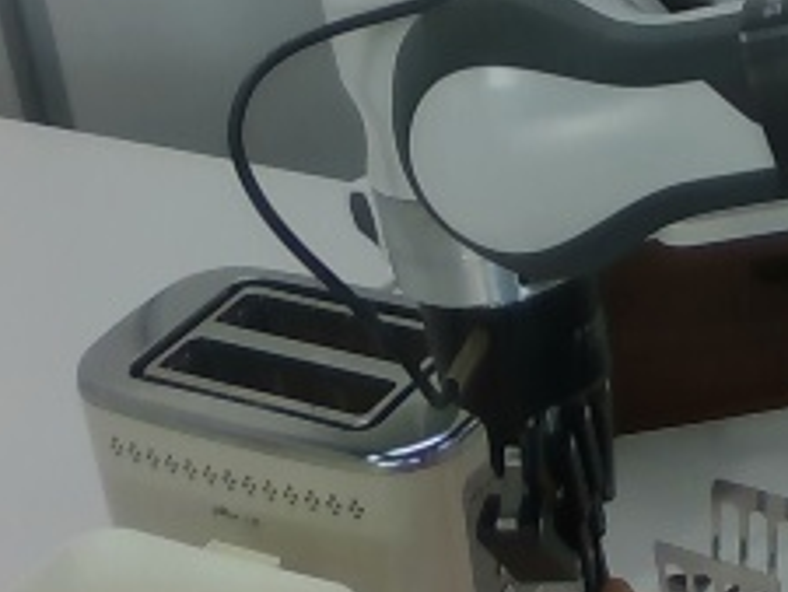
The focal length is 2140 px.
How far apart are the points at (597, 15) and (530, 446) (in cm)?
24.0
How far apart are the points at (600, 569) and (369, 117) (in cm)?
24.3
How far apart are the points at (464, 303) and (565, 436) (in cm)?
7.8
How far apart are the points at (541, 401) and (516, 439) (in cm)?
2.0
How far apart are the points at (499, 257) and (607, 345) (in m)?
0.174
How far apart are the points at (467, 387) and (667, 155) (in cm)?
22.3
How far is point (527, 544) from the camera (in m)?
0.864
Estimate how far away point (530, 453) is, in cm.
86.7
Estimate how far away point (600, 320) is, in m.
0.869
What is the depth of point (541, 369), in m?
0.852
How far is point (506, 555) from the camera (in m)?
0.878
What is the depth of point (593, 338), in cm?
86.3
